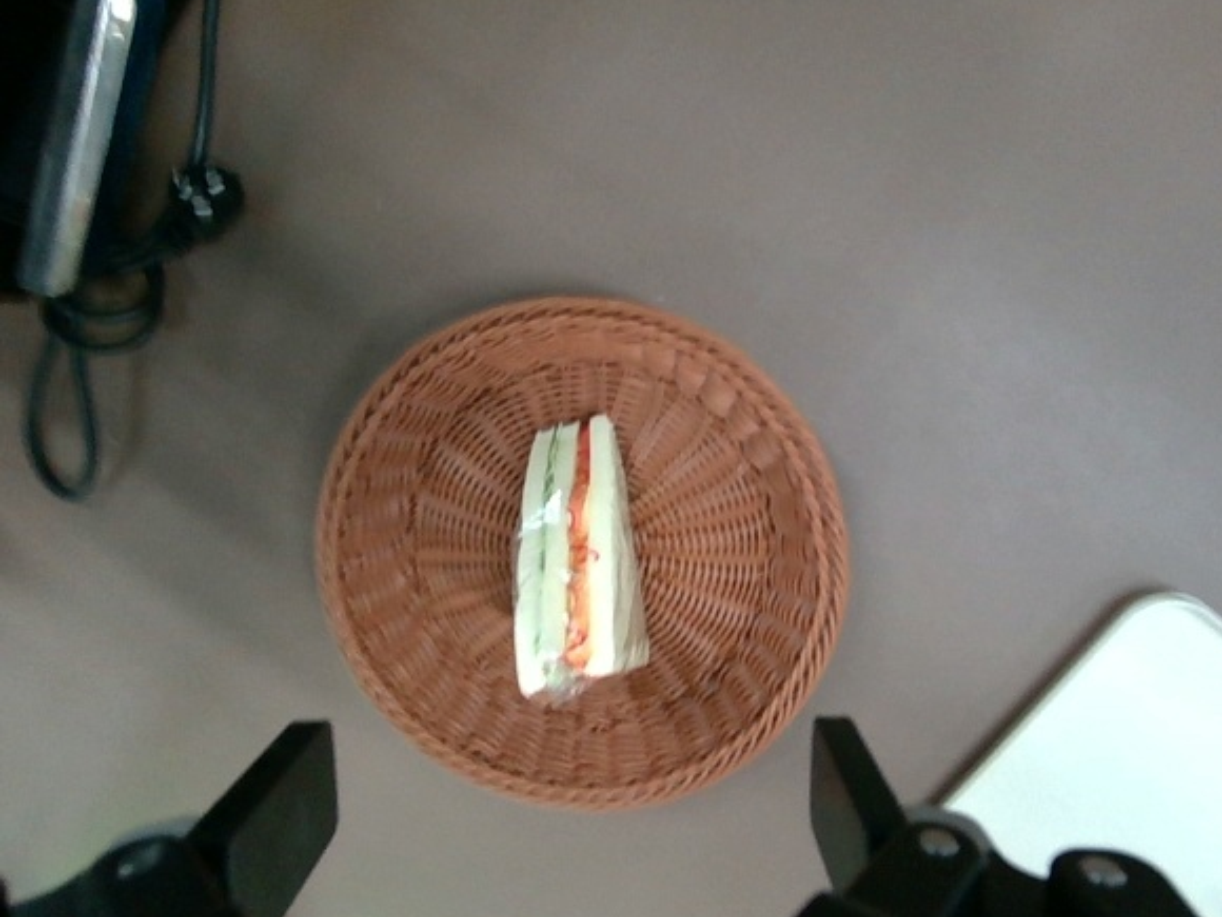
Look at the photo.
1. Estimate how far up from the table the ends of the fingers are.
The drop is 33.0 cm.
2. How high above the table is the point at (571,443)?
It's 3.9 cm up.
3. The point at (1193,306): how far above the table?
It's 0.0 cm up.
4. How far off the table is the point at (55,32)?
Its height is 8.6 cm.
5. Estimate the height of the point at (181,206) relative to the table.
It's 2.5 cm up.
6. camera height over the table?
It's 48.0 cm up.
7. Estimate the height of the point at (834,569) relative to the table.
Its height is 5.4 cm.
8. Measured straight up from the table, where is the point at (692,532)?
Its height is 1.6 cm.
